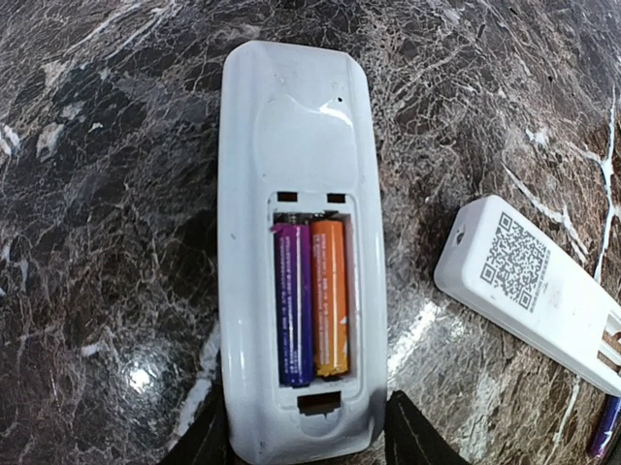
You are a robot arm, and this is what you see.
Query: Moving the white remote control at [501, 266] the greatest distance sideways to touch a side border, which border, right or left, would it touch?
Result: Left.
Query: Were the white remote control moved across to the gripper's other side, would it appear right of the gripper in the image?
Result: No.
